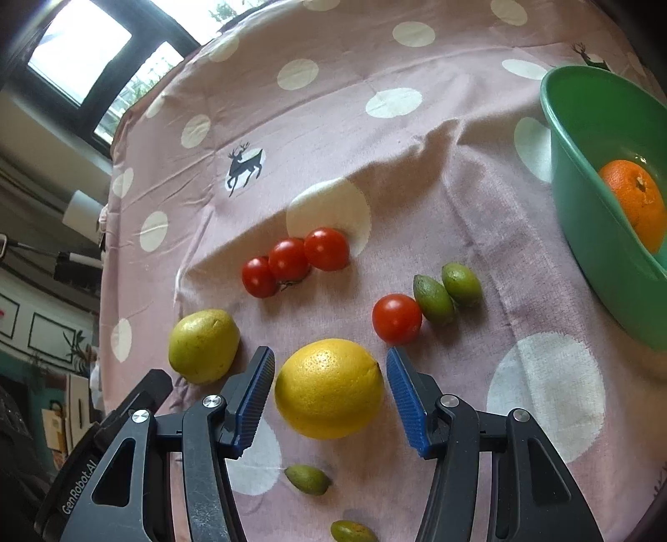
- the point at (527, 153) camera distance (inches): 4.9
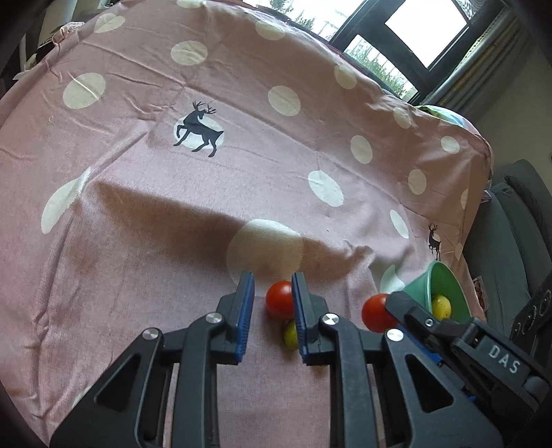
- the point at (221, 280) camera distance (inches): 6.1
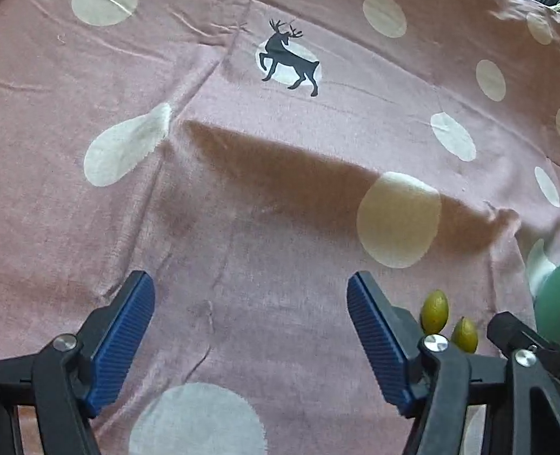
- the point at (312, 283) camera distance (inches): 7.3
